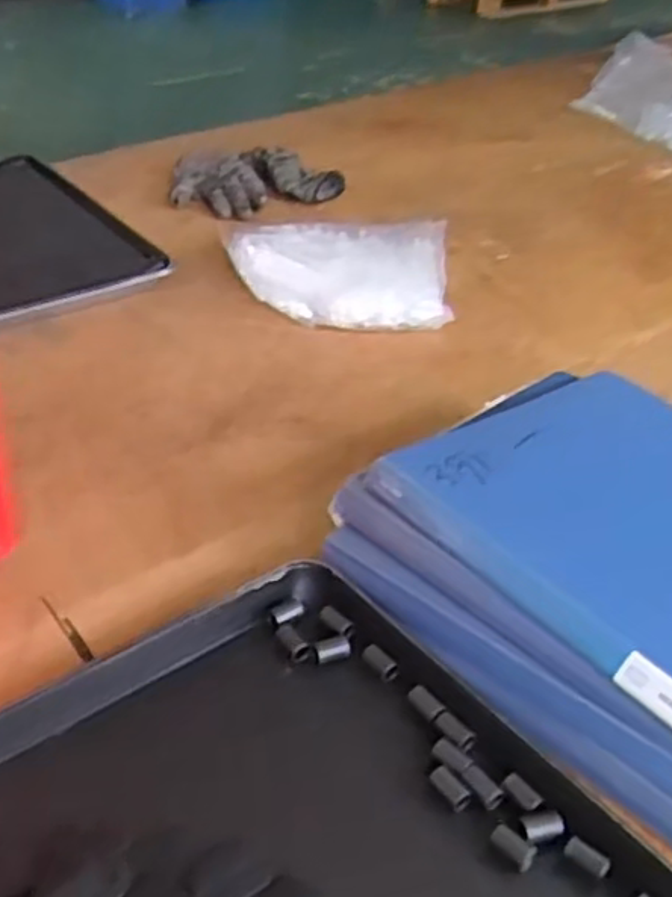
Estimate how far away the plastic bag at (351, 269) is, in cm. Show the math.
Edge pixels: (231, 266), (446, 263)
Physical size: about 21.3 cm
Apparent size = sqrt((446 - 231)^2 + (266 - 263)^2) = 215 px
Focal length: about 910 px
Distance from the camera = focal length * physical size / apparent size = 910 * 21.3 / 215 = 90.2 cm
